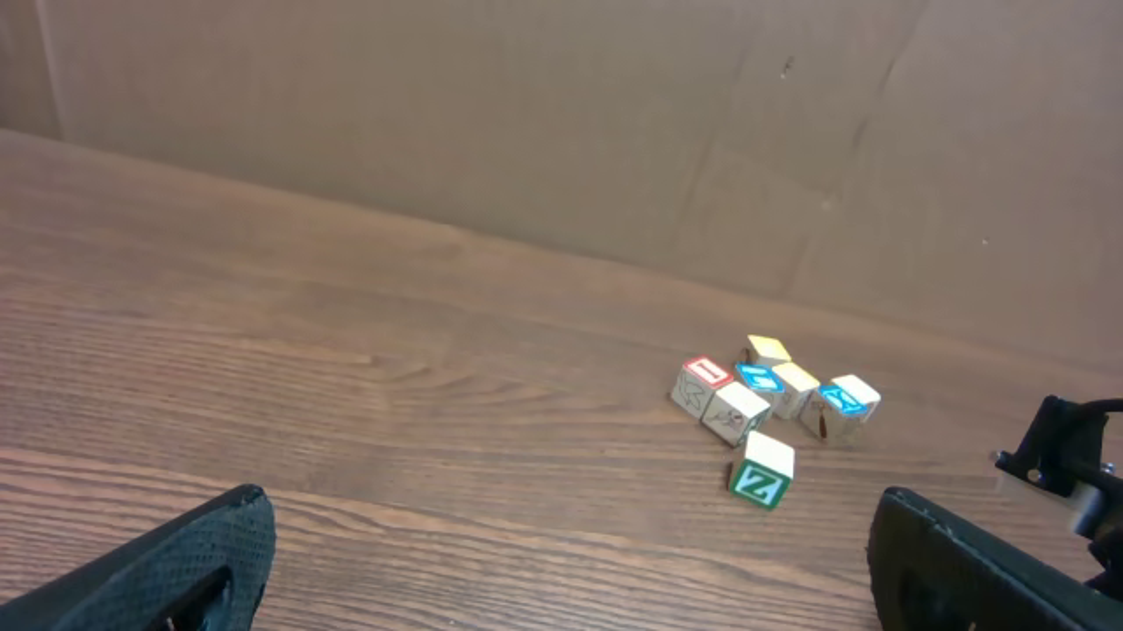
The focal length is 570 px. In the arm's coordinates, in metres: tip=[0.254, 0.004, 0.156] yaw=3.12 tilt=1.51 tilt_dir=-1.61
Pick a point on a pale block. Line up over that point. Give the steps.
Pale block: pixel (734, 414)
Where the gripper would land: below the image
Offset right in the image ~ 0.159 m
Offset up in the image ~ 0.242 m
Image right, in the arm's axes = (cos(yaw), sin(yaw)) = (cos(3.12), sin(3.12)) = (-1.000, 0.022)
Image up, in the arm's axes = (-sin(yaw), cos(yaw)) = (-0.022, -1.000)
Move = offset right * image right + offset up * image up = 0.159 * (-1.000, 0.022) + 0.242 * (-0.022, -1.000) = (-0.164, -0.239) m
Goal = tip + move = (0.254, 0.004) + (-0.164, -0.239) = (0.090, -0.235) m
Distance to move = sqrt((-0.164)**2 + (-0.239)**2) = 0.290 m
Lined up before moving (within 0.02 m)? 0.290 >= 0.02, so no
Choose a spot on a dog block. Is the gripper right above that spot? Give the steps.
Dog block: pixel (762, 475)
Where the gripper would land: below the image
Offset right in the image ~ 0.163 m
Offset up in the image ~ 0.188 m
Image right, in the arm's axes = (cos(yaw), sin(yaw)) = (cos(3.12), sin(3.12)) = (-1.000, 0.022)
Image up, in the arm's axes = (-sin(yaw), cos(yaw)) = (-0.022, -1.000)
Move = offset right * image right + offset up * image up = 0.163 * (-1.000, 0.022) + 0.188 * (-0.022, -1.000) = (-0.167, -0.184) m
Goal = tip + move = (0.254, 0.004) + (-0.167, -0.184) = (0.087, -0.180) m
Distance to move = sqrt((-0.167)**2 + (-0.184)**2) = 0.248 m
Lined up (within 0.02 m)? 0.248 >= 0.02, so no
